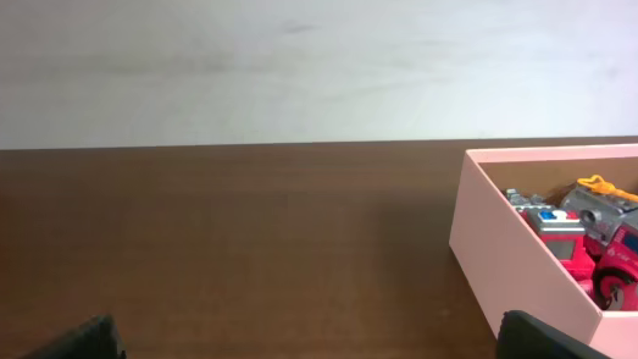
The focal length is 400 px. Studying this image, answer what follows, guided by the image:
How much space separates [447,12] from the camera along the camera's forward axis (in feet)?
1.792

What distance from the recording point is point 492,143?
0.614m

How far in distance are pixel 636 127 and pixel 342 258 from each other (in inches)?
21.50

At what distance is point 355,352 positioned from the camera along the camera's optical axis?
0.290 metres

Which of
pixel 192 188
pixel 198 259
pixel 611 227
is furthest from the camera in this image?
pixel 192 188

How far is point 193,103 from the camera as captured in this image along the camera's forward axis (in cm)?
61.1

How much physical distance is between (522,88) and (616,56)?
0.129 meters

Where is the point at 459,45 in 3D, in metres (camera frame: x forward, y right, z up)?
(0.566, 0.198, 0.188)

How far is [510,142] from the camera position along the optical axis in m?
0.616

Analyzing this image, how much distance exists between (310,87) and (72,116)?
381 mm

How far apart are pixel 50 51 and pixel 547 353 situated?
706 millimetres

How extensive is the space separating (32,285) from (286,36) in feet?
1.397

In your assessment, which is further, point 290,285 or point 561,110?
point 561,110

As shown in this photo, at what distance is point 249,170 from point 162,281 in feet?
0.744

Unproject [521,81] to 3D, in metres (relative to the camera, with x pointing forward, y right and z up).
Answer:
(0.587, 0.297, 0.144)

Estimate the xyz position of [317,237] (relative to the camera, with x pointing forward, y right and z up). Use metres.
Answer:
(0.416, -0.001, -0.061)

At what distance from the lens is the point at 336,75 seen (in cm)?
58.9

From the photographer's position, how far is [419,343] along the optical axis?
296 millimetres

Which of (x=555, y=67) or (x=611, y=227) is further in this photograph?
(x=555, y=67)

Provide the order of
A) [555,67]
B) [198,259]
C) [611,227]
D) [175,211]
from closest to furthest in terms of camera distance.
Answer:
[611,227] < [198,259] < [175,211] < [555,67]

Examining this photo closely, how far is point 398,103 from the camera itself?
23.88 inches

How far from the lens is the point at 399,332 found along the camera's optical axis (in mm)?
305

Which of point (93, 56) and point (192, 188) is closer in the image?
point (192, 188)
